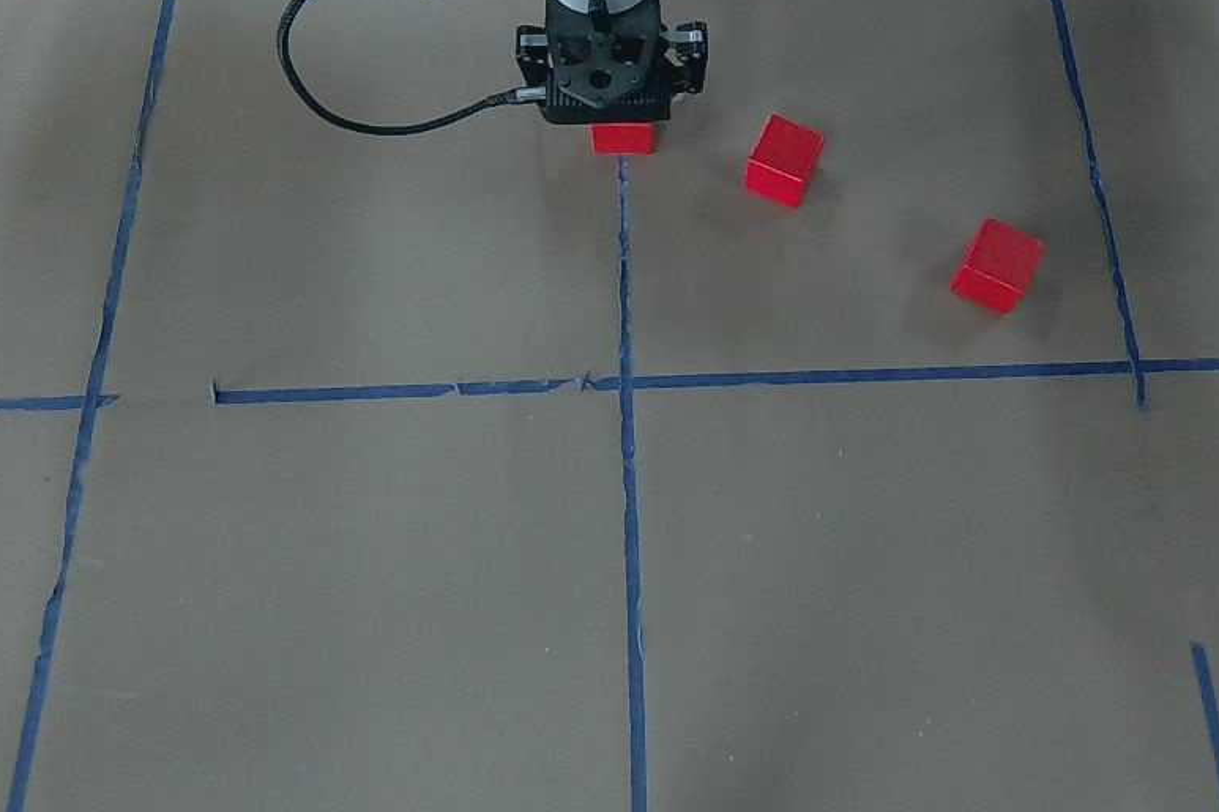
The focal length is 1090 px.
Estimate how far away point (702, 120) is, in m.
0.934
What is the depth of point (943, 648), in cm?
76.3
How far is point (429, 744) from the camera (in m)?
0.726
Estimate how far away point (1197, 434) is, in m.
0.841
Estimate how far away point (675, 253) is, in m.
0.879
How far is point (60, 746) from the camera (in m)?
0.720
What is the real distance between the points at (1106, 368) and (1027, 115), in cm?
23.5
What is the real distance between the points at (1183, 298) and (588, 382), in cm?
48.3
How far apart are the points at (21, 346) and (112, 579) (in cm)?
19.9
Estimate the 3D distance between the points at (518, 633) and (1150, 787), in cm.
43.9
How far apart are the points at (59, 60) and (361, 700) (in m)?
0.596
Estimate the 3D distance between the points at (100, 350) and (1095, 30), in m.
0.877
